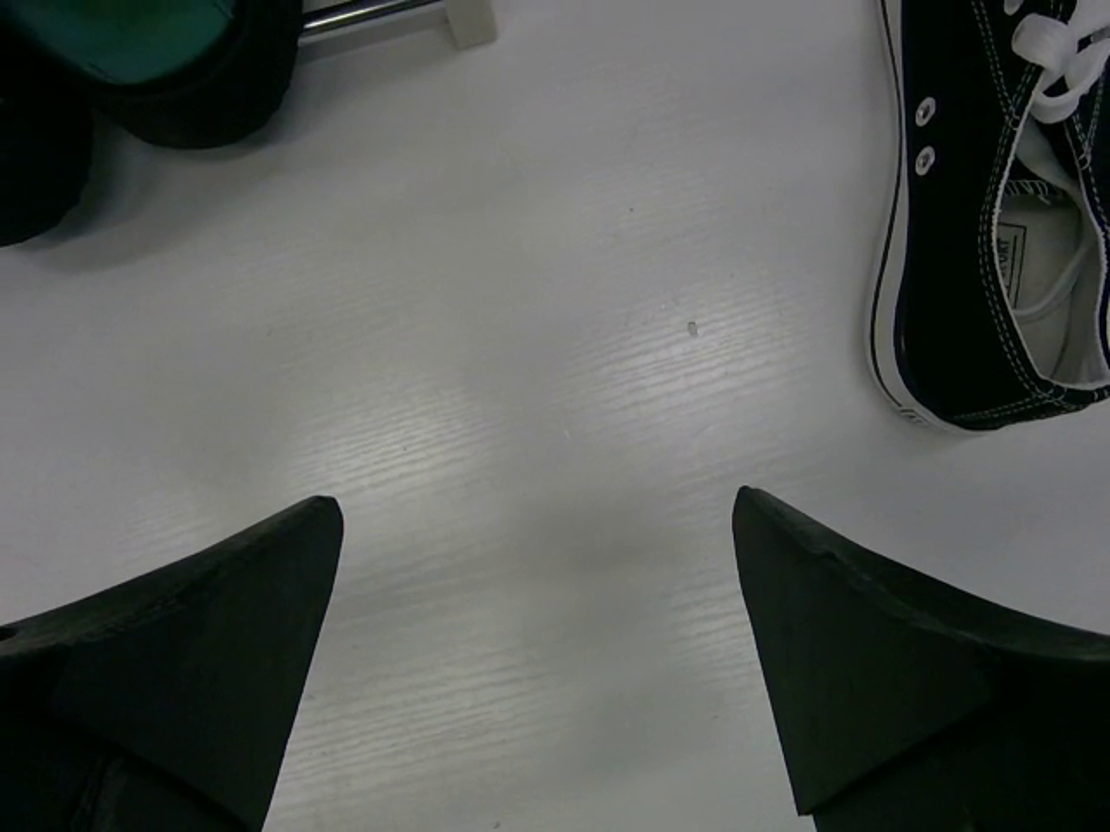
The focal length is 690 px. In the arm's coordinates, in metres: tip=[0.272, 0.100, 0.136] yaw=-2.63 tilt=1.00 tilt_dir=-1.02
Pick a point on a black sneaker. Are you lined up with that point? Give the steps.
Black sneaker: at (989, 299)
Where the gripper would land if it went straight down: (566, 507)
Error right in the picture ≈ 0.124 m
Error up in the picture ≈ 0.056 m
Picture right, in the arm's axes = (cos(yaw), sin(yaw)) = (cos(-2.63), sin(-2.63)) = (-0.872, -0.490)
Picture up, in the arm's axes = (-sin(yaw), cos(yaw)) = (0.490, -0.872)
Move = error right * picture right + error up * picture up = 0.124 * (-0.872, -0.490) + 0.056 * (0.490, -0.872) = (-0.081, -0.110) m
Target = tip + move = (0.272, 0.100) + (-0.081, -0.110) = (0.191, -0.010) m
Length of the move = sqrt((-0.081)^2 + (-0.110)^2) = 0.137 m
Lined up (within 0.02 m)? 0.137 >= 0.02, so no
